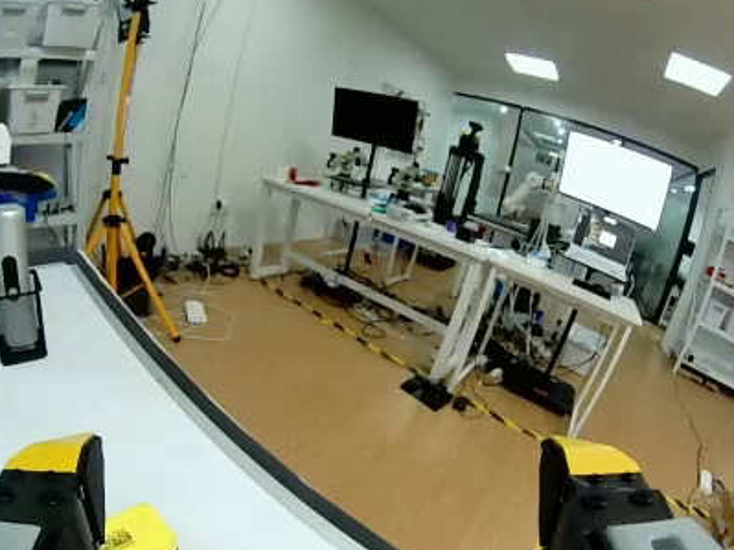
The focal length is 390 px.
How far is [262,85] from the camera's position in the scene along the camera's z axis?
283.9cm

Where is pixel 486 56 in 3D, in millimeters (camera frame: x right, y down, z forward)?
(1578, -2728, 4178)

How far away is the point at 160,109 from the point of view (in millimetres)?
2234

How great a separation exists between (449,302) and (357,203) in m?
1.45

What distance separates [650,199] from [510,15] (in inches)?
95.36

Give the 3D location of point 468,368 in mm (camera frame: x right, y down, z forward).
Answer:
(578, 523, 2097)

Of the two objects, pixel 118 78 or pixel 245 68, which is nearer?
pixel 118 78

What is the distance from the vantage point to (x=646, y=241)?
4523 mm

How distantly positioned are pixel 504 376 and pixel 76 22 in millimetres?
2959

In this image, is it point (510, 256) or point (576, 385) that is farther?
point (576, 385)

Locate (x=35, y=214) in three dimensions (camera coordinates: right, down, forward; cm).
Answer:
(-161.6, -30.7, 138.0)

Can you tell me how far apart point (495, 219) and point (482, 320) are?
1.03 m

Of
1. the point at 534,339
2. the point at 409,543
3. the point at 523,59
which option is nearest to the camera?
the point at 409,543

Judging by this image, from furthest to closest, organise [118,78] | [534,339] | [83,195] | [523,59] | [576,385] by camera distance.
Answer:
[523,59] > [534,339] > [576,385] > [118,78] > [83,195]

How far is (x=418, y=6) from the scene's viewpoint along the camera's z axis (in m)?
3.25

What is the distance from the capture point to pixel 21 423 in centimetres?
26.0

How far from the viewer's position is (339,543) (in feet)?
0.92

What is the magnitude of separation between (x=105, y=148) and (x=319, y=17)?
7.460 ft

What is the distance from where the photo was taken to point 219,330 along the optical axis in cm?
197.5

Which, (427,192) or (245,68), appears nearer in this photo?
(245,68)

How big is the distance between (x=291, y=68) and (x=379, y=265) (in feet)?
6.48

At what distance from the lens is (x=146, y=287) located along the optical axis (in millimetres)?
1684

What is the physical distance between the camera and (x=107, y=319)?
494 mm
